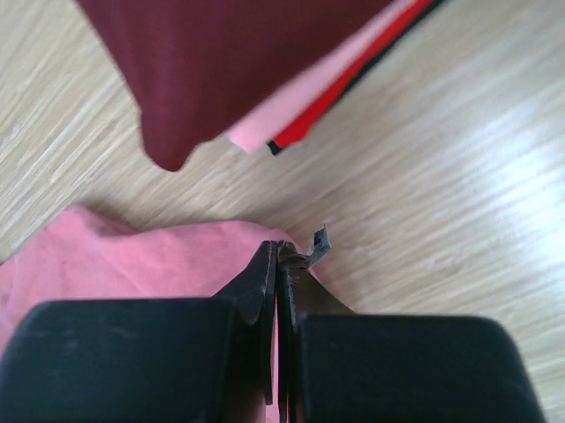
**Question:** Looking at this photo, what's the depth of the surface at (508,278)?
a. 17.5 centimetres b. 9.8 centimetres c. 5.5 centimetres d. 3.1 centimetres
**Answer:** a

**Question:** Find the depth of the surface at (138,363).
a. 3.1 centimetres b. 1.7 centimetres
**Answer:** a

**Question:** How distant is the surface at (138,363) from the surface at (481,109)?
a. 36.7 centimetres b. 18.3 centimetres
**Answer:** b

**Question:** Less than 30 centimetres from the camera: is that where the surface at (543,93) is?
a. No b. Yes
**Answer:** b

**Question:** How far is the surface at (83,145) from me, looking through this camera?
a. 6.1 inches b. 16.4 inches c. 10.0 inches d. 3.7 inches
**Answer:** c

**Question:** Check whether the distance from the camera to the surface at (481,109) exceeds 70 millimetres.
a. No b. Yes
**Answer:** b

